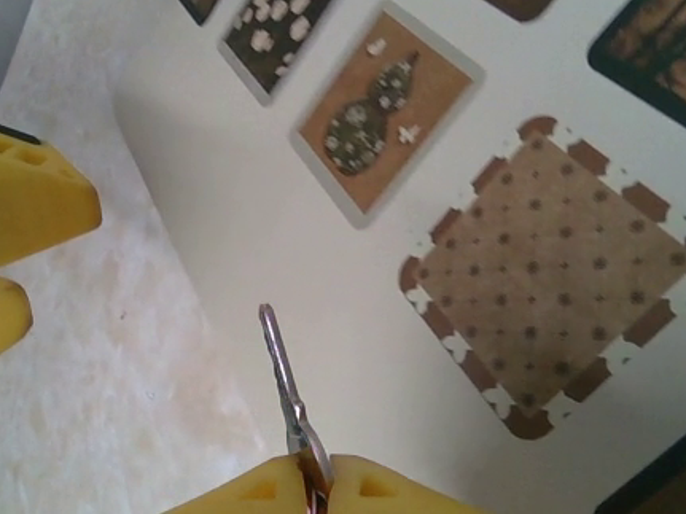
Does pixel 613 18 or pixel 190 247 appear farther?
pixel 190 247

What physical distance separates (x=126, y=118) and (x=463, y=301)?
151 millimetres

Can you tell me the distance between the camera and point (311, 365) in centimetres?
12.7

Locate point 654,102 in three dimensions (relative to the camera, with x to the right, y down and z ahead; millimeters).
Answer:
(45, -23, 94)

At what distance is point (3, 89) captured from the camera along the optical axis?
592 mm

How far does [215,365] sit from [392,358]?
183 mm

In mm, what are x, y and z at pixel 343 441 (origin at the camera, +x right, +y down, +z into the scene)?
(0, 34, 117)

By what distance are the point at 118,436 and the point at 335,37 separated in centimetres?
25.6

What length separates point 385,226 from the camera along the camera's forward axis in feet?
0.403

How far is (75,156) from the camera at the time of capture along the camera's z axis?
43.8cm

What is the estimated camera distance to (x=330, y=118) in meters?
0.141

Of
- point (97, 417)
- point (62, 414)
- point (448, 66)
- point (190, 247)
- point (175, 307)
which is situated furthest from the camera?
point (62, 414)

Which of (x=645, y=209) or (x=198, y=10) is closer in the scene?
(x=645, y=209)

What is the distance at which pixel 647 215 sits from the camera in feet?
0.299

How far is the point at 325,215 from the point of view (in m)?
0.135

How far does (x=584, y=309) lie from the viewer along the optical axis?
0.094 meters

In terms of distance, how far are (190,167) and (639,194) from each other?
121 mm

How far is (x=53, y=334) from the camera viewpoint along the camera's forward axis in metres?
0.398

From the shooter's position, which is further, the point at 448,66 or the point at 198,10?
the point at 198,10

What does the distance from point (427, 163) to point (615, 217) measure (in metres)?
0.037

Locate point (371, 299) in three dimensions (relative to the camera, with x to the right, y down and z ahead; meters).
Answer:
(0.005, 0.008, 0.121)

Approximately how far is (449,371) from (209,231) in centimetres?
8.3

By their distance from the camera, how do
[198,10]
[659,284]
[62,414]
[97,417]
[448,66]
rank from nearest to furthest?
[659,284] → [448,66] → [198,10] → [97,417] → [62,414]
